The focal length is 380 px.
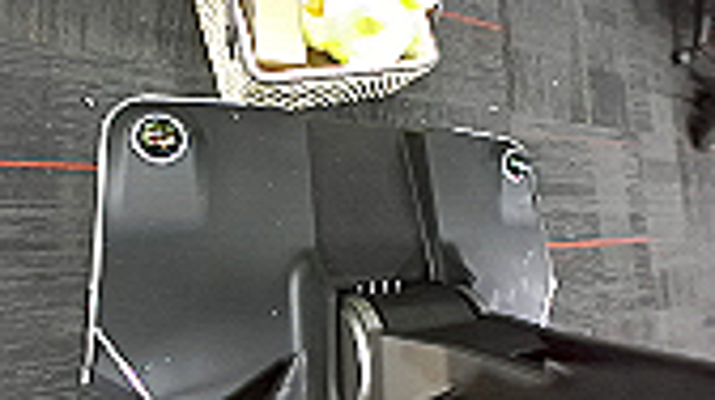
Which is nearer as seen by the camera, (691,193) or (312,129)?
(312,129)

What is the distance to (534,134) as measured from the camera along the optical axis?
1.071 meters

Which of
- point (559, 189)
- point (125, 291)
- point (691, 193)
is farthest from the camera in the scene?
point (691, 193)

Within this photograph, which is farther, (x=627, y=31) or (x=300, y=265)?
(x=627, y=31)

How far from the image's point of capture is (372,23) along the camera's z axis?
22.64 inches

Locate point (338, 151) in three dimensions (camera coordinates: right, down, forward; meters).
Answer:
(-0.020, -0.086, 0.554)

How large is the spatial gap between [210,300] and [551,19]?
1.285 metres

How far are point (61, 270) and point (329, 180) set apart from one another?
42.2cm

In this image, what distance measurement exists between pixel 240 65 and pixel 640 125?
139.9 cm

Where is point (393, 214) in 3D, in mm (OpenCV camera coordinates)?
(60, 6, 558)

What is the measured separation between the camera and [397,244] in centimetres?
54.5

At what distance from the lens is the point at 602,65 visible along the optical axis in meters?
1.267

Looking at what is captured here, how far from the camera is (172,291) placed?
38.1 centimetres

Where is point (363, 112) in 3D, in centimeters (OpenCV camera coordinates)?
(2.5, -21.6, 84.1)

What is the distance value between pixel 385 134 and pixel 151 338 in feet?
1.380

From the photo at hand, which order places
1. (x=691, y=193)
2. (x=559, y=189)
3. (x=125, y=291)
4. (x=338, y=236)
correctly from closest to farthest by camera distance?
(x=125, y=291) < (x=338, y=236) < (x=559, y=189) < (x=691, y=193)

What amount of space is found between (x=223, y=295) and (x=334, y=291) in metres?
0.117

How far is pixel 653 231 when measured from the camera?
4.187 feet

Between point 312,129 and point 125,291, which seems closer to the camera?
point 125,291

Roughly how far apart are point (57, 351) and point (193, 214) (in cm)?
35.7

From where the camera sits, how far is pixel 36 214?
1.828 feet

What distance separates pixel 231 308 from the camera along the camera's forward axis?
15.85 inches

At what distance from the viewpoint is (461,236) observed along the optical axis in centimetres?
56.6
